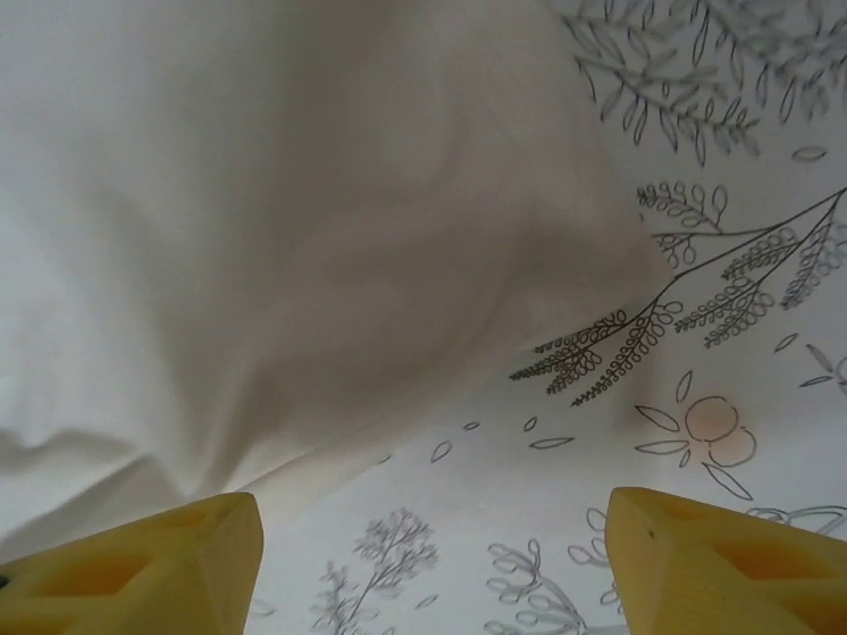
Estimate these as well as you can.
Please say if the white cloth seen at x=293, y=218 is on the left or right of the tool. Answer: left
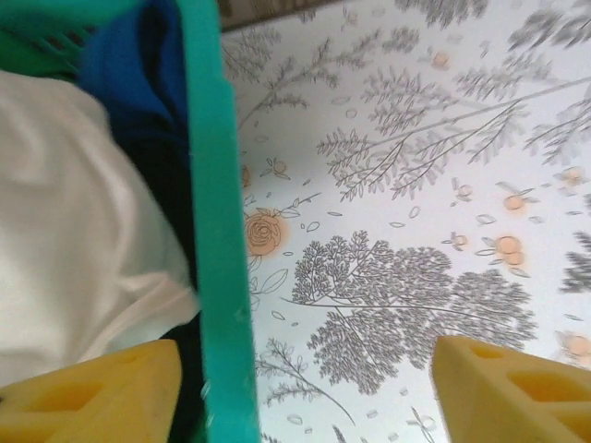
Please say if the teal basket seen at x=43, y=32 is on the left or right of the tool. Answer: left
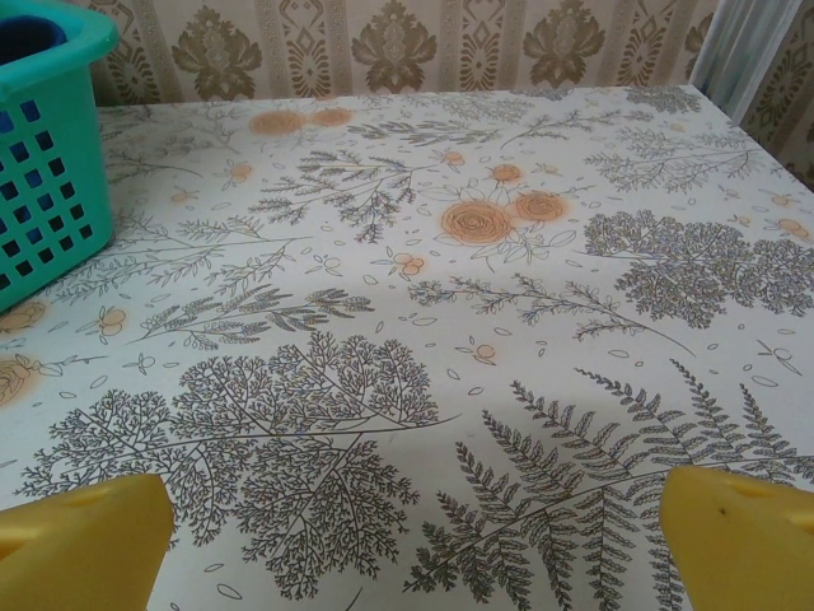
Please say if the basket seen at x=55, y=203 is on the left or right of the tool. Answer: left
